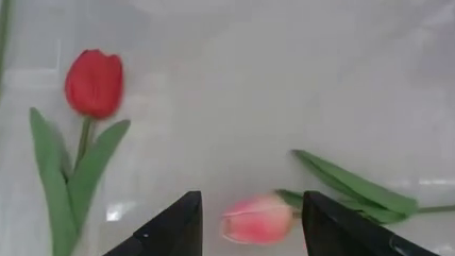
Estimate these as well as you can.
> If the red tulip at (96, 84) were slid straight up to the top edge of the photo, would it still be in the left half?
Yes
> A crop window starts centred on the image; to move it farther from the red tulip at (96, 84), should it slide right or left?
Right
